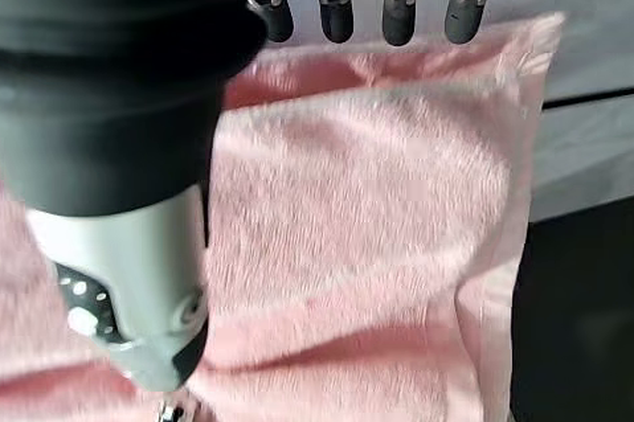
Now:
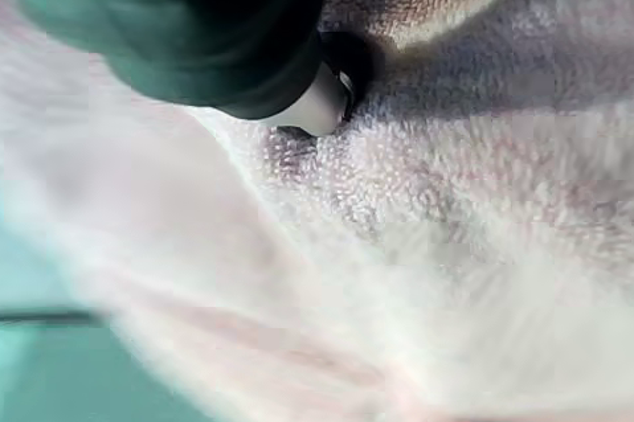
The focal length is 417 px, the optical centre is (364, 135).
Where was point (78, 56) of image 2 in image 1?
out of view
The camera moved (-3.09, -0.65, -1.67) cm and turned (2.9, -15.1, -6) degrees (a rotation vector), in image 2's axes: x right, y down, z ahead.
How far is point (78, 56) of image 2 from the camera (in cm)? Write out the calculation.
In image 1: out of view, so can't triangulate
Depth ≈ 11.4 cm
